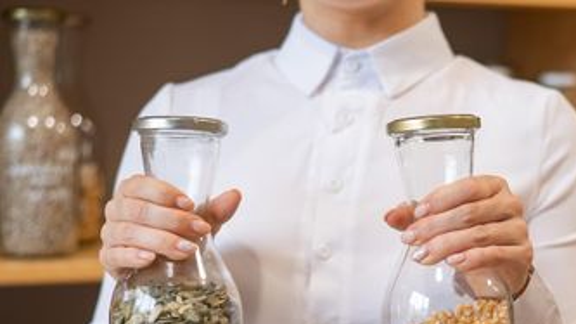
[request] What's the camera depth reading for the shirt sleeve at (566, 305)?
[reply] Looks like 1.70 meters.
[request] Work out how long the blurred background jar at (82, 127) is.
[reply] Looks like 0.23 meters.
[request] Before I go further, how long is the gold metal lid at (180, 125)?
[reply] Estimated 0.06 meters.
